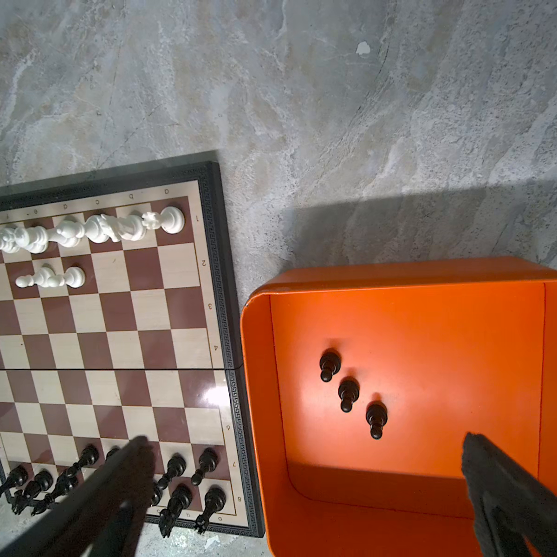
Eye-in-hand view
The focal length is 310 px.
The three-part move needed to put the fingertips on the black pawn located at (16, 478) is 28.5 centimeters to the left, 22.1 centimeters down and 13.3 centimeters forward.
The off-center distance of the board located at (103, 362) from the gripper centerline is 17.2 centimeters to the left.
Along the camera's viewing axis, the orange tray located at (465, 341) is 21.3 centimeters out.
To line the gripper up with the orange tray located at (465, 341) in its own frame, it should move 11.0 centimeters to the right and 4.6 centimeters down.
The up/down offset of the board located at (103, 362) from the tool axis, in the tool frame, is 9.7 centimeters down.
